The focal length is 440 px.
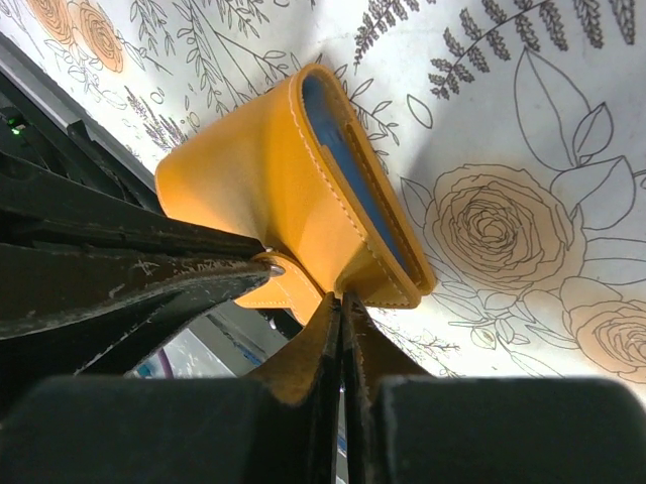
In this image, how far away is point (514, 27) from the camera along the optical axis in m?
0.080

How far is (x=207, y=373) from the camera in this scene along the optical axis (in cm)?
39.6

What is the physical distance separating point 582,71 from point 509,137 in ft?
0.064

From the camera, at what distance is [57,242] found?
0.097 meters

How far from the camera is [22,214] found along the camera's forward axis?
3.51 inches

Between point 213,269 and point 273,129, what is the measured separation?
4.3 cm

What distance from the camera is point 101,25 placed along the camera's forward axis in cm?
17.8

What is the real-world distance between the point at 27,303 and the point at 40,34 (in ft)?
0.656

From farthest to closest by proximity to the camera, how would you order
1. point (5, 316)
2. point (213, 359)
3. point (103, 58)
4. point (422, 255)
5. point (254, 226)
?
point (213, 359) > point (103, 58) > point (254, 226) > point (422, 255) > point (5, 316)

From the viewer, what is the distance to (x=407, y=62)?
9.8cm

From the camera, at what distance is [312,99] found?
0.367 ft

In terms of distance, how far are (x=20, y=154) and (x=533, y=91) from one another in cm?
30.2

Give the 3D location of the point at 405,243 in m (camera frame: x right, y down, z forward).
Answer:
(0.024, 0.000, 0.126)

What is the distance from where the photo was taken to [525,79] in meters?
0.083

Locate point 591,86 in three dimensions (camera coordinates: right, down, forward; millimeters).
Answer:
(49, -28, 76)

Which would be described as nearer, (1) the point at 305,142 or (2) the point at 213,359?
(1) the point at 305,142

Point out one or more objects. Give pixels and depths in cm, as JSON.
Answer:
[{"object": "holder", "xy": [266, 191], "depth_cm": 13.5}]

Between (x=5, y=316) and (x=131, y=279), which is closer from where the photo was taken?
(x=5, y=316)
